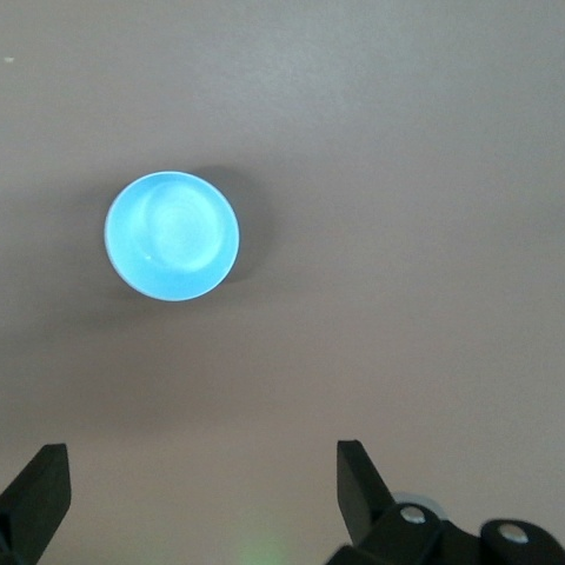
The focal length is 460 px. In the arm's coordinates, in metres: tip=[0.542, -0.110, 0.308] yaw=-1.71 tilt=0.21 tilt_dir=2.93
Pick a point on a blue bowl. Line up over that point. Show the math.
Blue bowl: at (172, 226)
Spot straight below the gripper: (223, 247)
Gap right in the image ≈ -0.051 m
Gap up in the image ≈ 0.018 m
Image right, in the arm's axes = (cos(yaw), sin(yaw)) = (cos(-1.71), sin(-1.71)) = (-0.139, -0.990)
Image up, in the arm's axes = (-sin(yaw), cos(yaw)) = (0.990, -0.139)
Move = gap right × image right + gap up × image up = -0.051 × (-0.139, -0.990) + 0.018 × (0.990, -0.139) = (0.025, 0.048) m
New position = tip + move = (0.542, -0.110) + (0.025, 0.048) = (0.567, -0.062) m
Length of the move = √(0.025² + 0.048²) = 0.054 m
Lined up before the move (within 0.02 m)? 0.054 ≥ 0.02, so no
